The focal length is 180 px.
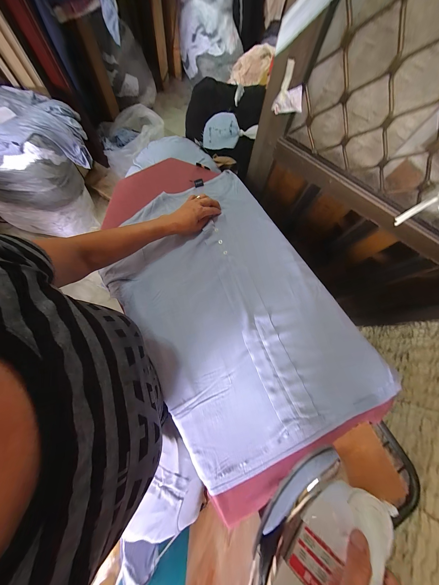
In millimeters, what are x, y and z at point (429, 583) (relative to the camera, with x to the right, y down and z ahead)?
(363, 504, 320)

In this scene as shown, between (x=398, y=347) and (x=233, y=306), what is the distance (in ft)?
1.94

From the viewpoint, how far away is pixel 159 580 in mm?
677

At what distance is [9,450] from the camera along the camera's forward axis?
0.12 m

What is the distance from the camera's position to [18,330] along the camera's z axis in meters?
0.15

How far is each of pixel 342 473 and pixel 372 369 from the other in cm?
21.2

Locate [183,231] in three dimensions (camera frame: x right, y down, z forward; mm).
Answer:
(-90, -154, 464)

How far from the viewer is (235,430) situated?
39.1cm

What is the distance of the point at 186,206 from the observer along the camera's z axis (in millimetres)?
456

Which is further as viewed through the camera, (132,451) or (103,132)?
(103,132)

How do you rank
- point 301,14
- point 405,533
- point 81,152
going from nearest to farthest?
point 301,14
point 405,533
point 81,152

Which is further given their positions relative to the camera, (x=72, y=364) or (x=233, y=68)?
(x=233, y=68)

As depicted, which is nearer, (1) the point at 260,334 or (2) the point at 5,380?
(2) the point at 5,380

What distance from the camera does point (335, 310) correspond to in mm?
455

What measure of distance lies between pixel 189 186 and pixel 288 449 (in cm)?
68.8

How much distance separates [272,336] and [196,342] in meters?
0.18

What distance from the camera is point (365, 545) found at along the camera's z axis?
206mm

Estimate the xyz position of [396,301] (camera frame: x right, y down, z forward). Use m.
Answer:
(0.609, 0.032, 0.634)

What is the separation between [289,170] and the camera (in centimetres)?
56.8

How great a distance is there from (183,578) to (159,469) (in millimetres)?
406

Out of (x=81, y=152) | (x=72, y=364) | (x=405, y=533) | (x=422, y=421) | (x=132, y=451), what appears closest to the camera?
(x=72, y=364)

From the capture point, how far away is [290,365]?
421 millimetres

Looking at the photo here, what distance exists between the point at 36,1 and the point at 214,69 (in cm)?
125.0
